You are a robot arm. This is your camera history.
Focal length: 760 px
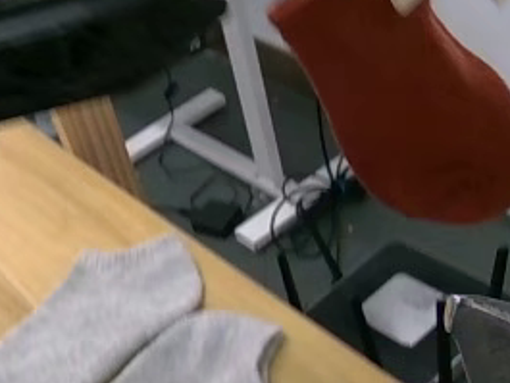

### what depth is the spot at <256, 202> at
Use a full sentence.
From the viewpoint of this photo, the spot at <256, 202> is 146.7 cm away.

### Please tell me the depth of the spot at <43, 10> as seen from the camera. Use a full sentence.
The spot at <43, 10> appears at a camera distance of 17.1 cm.

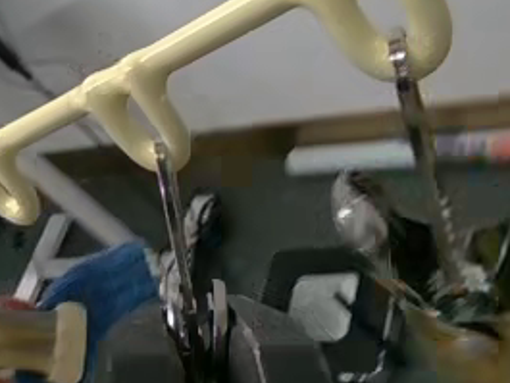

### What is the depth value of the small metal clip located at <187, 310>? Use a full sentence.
The camera is separated from the small metal clip located at <187, 310> by 9.3 cm.

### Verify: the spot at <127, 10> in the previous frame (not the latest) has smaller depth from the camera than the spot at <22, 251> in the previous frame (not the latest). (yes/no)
yes

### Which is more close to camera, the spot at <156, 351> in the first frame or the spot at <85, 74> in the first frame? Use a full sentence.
From the camera's viewpoint, the closer of the spot at <156, 351> in the first frame and the spot at <85, 74> in the first frame is the spot at <85, 74> in the first frame.

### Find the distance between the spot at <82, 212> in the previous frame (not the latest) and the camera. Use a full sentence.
The camera is separated from the spot at <82, 212> in the previous frame (not the latest) by 51.2 cm.

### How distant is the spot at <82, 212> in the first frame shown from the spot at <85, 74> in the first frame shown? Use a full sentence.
The distance from the spot at <85, 74> in the first frame shown to the spot at <82, 212> in the first frame shown is 34.8 cm.

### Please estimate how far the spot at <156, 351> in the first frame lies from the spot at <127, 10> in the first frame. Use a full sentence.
The spot at <127, 10> in the first frame lies at a distance from the spot at <156, 351> in the first frame of about 25.6 cm.

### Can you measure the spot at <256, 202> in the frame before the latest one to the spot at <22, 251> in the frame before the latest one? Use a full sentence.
Measured in 3D, the distance from the spot at <256, 202> in the frame before the latest one to the spot at <22, 251> in the frame before the latest one is 98.6 cm.

